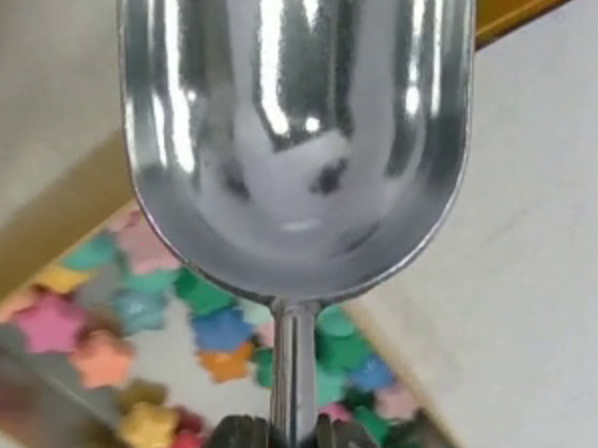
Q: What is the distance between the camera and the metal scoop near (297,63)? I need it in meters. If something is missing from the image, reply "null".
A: 0.128 m.
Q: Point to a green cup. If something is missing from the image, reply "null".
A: null
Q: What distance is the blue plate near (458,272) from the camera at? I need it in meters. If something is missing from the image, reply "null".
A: null
